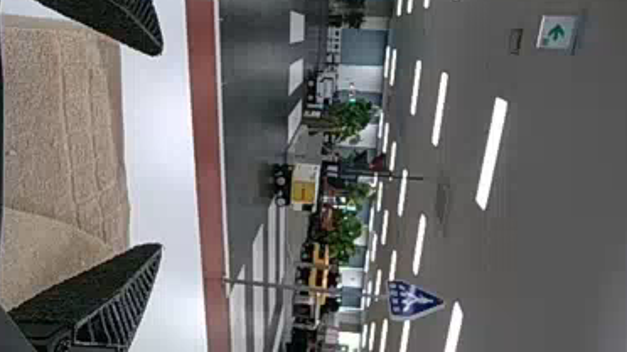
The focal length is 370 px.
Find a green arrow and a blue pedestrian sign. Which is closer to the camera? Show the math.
Green arrow: pixel (557, 31), depth ~ 261.6 cm
Blue pedestrian sign: pixel (413, 304), depth ~ 317.9 cm
Compare the depths: 261.6 < 317.9
Closer: green arrow
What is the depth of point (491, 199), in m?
3.971
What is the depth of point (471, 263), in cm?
439.3
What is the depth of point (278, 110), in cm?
581.7
